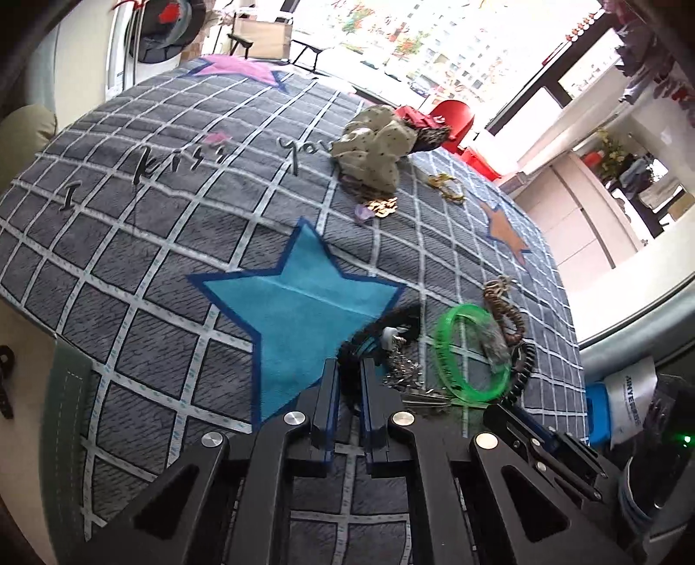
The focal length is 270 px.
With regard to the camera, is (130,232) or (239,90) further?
(239,90)

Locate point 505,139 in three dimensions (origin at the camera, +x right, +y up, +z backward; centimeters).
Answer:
(118.1, 120.2, -153.0)

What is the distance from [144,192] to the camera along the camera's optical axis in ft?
0.42

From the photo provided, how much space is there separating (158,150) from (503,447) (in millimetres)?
267

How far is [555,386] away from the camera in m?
0.24

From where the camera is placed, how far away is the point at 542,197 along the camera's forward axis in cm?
148.0

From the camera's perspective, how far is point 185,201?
141mm

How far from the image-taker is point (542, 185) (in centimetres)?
149.2

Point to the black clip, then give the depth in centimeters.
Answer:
[391, 321], 15.6 centimeters

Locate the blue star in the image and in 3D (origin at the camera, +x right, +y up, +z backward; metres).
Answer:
(295,313), at (-0.030, -0.009, -0.144)

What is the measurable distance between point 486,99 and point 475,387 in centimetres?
214.7

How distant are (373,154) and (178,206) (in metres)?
0.16

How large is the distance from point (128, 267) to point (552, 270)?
1.906 feet

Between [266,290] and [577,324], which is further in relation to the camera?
[577,324]

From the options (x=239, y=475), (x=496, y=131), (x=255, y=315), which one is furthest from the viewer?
(x=496, y=131)

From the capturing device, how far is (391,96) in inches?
60.79

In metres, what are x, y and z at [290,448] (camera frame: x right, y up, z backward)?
(-0.018, -0.044, -0.068)

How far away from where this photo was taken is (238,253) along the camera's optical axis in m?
0.14

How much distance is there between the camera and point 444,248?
0.770 feet
